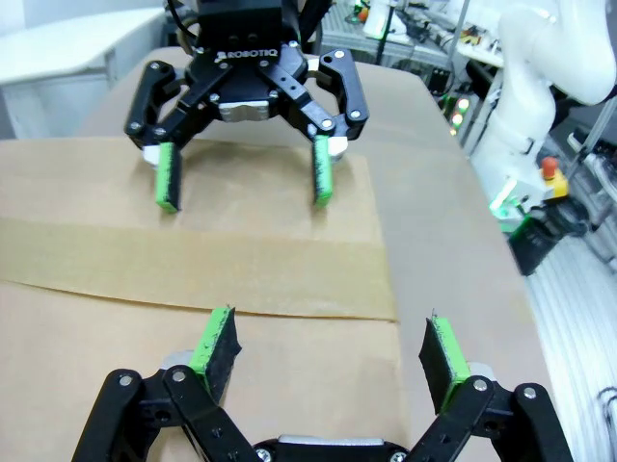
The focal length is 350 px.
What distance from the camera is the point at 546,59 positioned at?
405 millimetres

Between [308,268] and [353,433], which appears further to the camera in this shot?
[308,268]

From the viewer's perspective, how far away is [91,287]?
156 mm

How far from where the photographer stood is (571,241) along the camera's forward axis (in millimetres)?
639

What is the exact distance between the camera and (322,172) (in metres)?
0.195

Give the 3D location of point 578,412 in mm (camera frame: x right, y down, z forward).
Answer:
(415, 271, 367)

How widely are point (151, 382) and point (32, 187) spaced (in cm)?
20.3

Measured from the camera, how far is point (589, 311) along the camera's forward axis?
1.659 feet

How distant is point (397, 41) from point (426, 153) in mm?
1127

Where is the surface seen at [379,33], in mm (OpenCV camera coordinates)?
(309, -885, 1326)

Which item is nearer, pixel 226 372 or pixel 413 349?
pixel 226 372

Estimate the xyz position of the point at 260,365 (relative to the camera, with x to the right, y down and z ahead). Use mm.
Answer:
(-21, 57, 147)

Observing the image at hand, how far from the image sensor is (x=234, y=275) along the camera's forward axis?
6.92 inches

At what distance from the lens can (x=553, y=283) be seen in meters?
0.542

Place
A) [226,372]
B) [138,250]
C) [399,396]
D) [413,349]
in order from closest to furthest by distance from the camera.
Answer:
[226,372], [399,396], [138,250], [413,349]

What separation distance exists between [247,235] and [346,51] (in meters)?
0.141

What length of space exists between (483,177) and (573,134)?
0.441 metres

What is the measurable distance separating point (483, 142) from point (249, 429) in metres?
0.631

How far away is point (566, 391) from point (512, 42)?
576 millimetres

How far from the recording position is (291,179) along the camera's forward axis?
23.1cm

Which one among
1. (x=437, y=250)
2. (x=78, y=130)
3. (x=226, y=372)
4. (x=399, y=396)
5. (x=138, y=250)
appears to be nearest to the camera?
(x=226, y=372)

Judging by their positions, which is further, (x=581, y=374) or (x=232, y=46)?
(x=581, y=374)

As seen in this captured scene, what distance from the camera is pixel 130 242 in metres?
0.181
